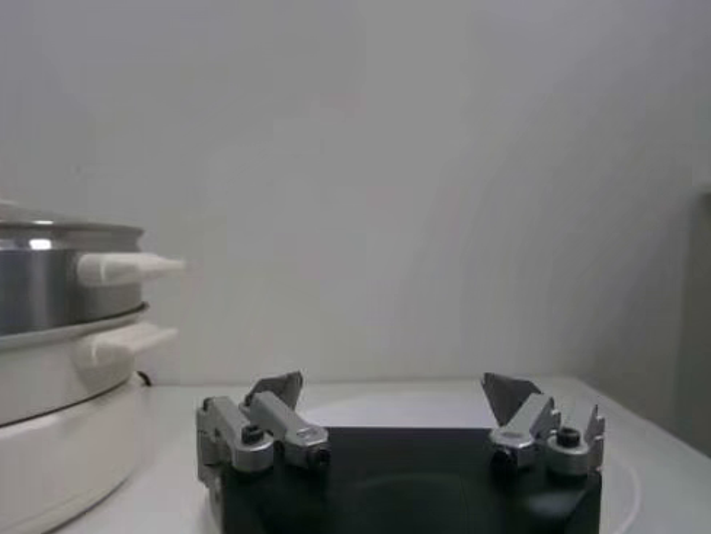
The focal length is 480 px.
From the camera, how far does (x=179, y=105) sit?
69.5 centimetres

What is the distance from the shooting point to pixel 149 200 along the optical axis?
70.8 centimetres

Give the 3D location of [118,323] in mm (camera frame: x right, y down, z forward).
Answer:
(-190, 45, 387)

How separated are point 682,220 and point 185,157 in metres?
0.76

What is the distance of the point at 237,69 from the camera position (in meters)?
0.69

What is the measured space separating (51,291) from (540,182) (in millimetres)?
632

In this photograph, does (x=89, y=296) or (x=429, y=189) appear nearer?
(x=89, y=296)

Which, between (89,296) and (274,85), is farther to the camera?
(274,85)

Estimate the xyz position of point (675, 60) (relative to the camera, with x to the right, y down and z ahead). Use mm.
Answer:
(480, -310, 694)

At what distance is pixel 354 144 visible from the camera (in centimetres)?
70.1

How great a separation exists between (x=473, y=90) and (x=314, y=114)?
23.5 centimetres

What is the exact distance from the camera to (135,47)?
0.69m

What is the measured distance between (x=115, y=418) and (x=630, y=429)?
0.50 meters

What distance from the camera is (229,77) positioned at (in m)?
0.69

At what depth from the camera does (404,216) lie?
71.0 centimetres

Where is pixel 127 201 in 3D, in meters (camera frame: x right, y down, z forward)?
(-0.335, -0.096, 0.709)

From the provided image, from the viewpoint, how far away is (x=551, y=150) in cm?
70.4

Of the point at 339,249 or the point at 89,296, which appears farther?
the point at 339,249

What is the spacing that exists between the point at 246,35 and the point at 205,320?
418mm

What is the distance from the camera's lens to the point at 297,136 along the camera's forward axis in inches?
27.52

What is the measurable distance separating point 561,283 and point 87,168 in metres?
0.73
